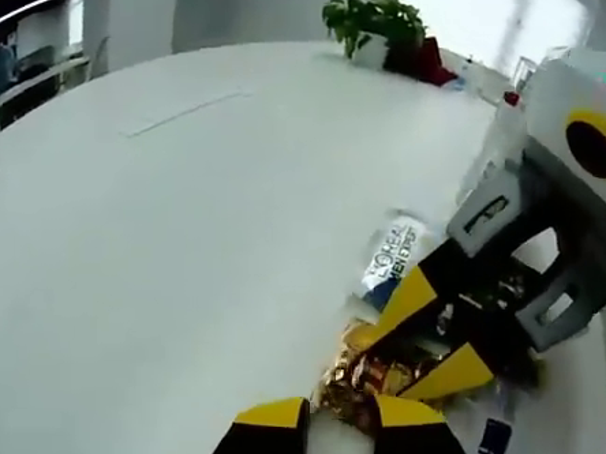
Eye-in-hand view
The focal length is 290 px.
Of the two, point (578, 331) and point (343, 431), which one is farther back?
point (343, 431)
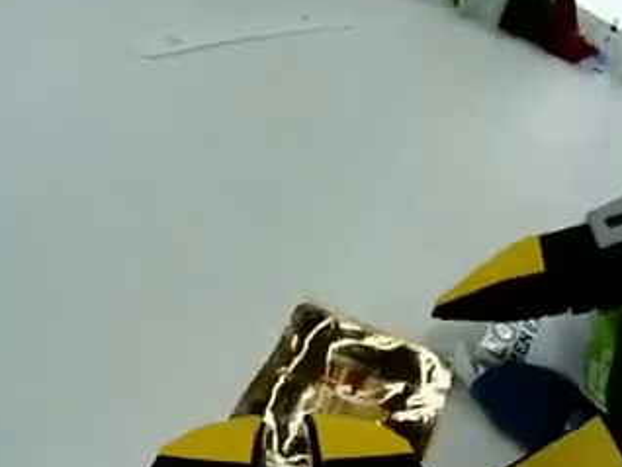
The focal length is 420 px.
Of the two, point (607, 192) and point (14, 446), which one is farther back?
point (607, 192)
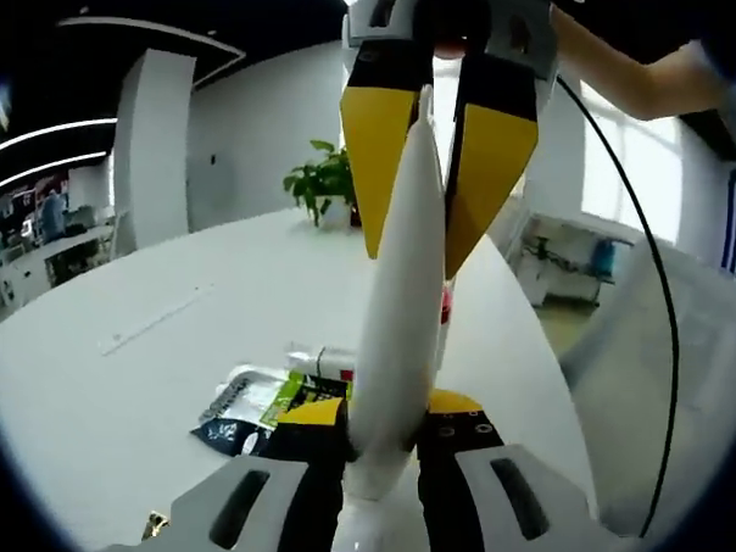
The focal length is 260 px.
Of the two, point (353, 439) and point (332, 199), which one is farther back?
point (332, 199)
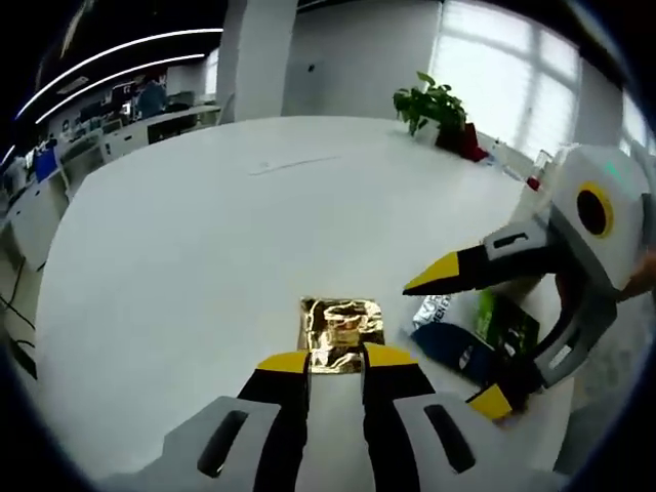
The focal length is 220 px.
Of the two, point (390, 355) and point (395, 66), which one is farther back?
point (395, 66)
